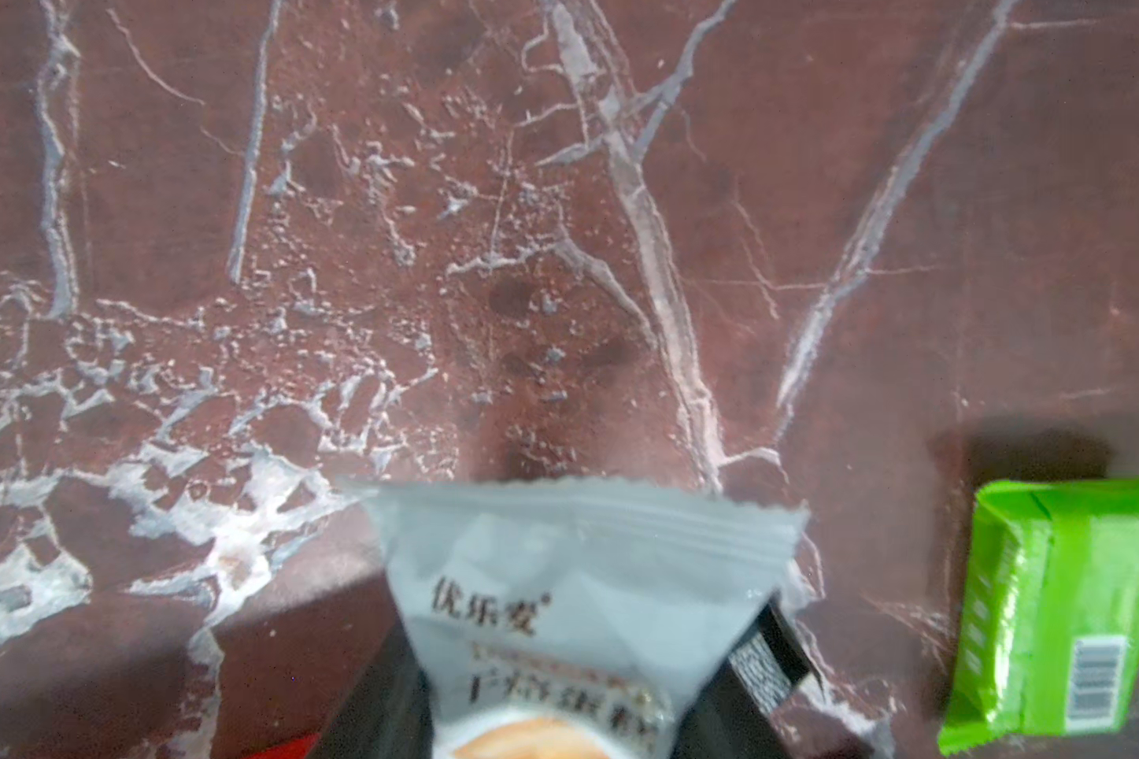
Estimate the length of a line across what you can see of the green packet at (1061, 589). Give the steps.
Physical span ≈ 7.0 cm
Edges: (1038, 733), (1079, 481)
Apparent span = √((1079 - 1038)² + (733 - 481)²) = 255 px
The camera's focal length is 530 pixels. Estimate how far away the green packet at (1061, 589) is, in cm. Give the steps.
Depth = focal length · physical span / apparent span = 530 · 7.0 / 255 = 14.5 cm
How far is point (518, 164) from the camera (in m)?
0.123
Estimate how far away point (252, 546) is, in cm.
14.1
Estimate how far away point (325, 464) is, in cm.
13.7
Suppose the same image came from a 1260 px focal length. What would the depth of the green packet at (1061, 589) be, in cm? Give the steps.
Depth = focal length · physical span / apparent span = 1260 · 7.0 / 255 = 34.6 cm
